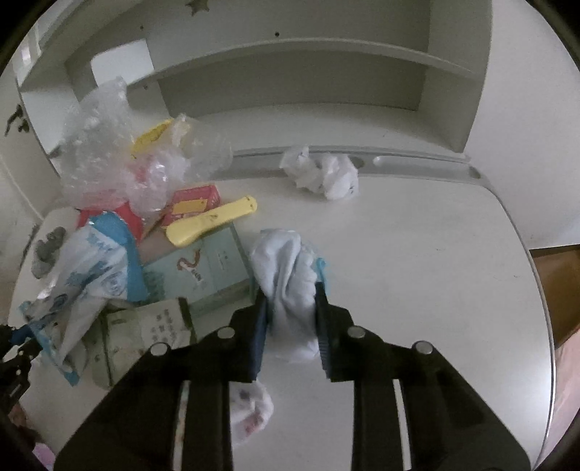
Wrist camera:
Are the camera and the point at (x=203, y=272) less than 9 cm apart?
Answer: no
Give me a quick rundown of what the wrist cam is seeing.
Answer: A pale desk or table with a raised shelf along the back, cluttered on the left with plastic wrappers, small packets and a yellow stick-like item. The black ribbed gripper fingers reach in from the bottom around a crumpled whitish wad. The right side of the surface is mostly clear.
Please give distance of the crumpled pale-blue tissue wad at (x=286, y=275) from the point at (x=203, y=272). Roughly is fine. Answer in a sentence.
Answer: The crumpled pale-blue tissue wad at (x=286, y=275) and the point at (x=203, y=272) sit about 7 cm from each other.
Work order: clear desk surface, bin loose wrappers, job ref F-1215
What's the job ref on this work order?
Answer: F-1215
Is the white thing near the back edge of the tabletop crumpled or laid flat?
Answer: It's crumpled up.
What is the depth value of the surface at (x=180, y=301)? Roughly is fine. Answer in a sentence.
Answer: The range from the camera to the surface at (x=180, y=301) is 12 cm.
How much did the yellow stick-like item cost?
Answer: Can't tell from the photo.
